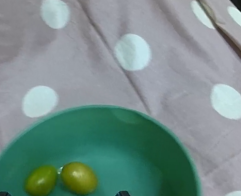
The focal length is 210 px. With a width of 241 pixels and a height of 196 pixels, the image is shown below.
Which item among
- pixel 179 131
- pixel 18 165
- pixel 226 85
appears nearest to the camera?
pixel 18 165

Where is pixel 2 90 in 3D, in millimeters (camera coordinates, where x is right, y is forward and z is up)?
(-217, 347, 20)

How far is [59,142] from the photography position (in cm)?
24.3

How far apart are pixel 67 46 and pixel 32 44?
2.74 inches

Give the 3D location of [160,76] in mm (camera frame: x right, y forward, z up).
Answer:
(73, 371, 40)

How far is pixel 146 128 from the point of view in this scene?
0.734ft

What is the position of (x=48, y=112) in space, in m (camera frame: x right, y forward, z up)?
(-0.124, 0.348, -0.023)

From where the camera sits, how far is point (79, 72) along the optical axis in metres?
0.39

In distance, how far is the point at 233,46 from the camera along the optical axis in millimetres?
373

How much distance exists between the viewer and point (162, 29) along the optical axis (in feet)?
1.25

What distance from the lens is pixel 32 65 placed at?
14.85 inches

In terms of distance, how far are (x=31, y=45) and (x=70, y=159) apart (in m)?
0.24

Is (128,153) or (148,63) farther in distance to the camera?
(148,63)

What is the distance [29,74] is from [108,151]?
0.740ft

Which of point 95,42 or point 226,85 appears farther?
point 95,42

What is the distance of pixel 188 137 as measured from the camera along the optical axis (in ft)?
1.02

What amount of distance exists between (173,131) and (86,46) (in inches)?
8.89

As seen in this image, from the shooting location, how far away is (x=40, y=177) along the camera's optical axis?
21.6cm

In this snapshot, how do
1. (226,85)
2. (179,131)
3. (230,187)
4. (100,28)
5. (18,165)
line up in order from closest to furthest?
1. (18,165)
2. (230,187)
3. (179,131)
4. (226,85)
5. (100,28)

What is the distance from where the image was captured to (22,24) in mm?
347

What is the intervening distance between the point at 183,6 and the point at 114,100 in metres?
0.23

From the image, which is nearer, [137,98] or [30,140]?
[30,140]

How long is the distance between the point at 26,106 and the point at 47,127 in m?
0.16
